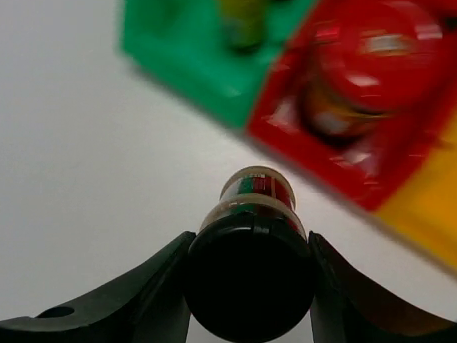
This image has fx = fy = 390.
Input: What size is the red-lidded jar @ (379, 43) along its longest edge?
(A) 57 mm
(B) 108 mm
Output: B
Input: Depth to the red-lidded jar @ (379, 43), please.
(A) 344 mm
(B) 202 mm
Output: B
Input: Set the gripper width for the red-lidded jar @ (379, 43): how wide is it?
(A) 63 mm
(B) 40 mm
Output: A
